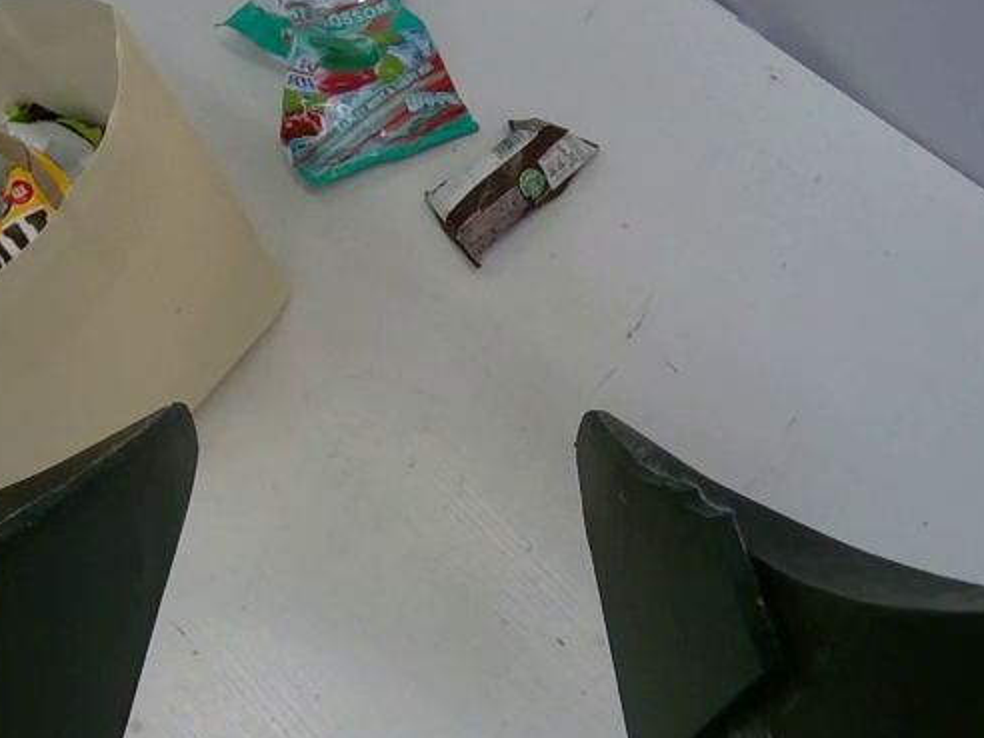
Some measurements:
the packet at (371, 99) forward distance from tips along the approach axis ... 36.2 cm
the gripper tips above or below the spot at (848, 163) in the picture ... below
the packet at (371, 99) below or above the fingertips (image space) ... above
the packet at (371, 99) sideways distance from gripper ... left: 2.7 cm
